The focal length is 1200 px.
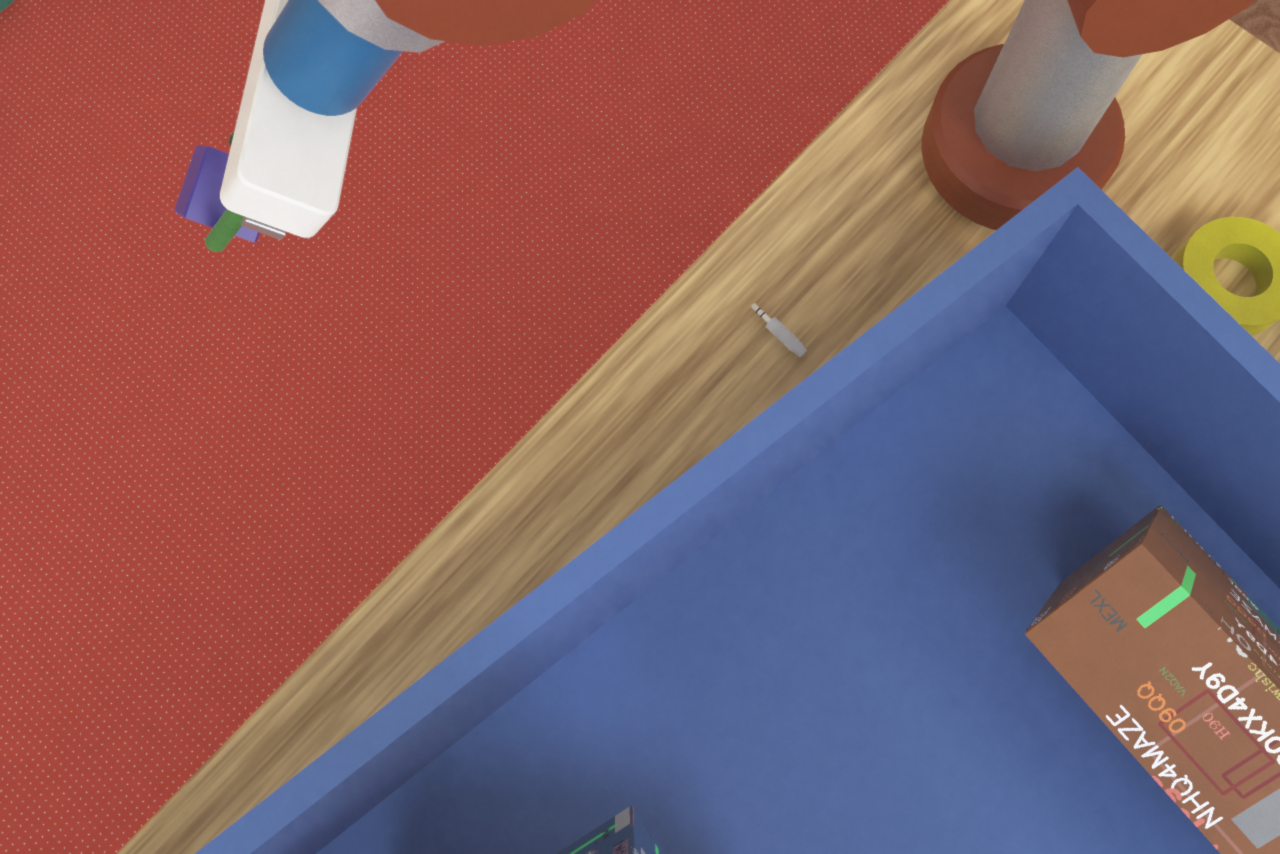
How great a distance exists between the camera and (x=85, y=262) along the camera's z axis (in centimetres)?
169.5

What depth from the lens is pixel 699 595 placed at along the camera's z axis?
0.613 m

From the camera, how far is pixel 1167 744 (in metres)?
0.503

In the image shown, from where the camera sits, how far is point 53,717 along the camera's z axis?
4.936ft

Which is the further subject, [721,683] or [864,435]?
[864,435]

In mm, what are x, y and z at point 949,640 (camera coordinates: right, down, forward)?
(157, 108, 605)

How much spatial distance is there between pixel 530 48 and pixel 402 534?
75.9cm

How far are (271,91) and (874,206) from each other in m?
0.352

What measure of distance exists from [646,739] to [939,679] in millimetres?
150

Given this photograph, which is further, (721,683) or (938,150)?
(938,150)

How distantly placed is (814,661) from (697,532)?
0.096m

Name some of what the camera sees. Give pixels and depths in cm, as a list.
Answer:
- plug (781, 332): 65.1 cm

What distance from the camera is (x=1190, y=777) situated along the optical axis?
0.500 m

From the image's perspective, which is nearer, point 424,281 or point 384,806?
point 384,806

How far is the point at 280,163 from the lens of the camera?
1.509 ft

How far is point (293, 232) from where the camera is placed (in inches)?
18.87

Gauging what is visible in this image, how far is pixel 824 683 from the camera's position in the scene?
599 millimetres

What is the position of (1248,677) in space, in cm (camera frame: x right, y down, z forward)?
(24.7, 10.2, 48.6)
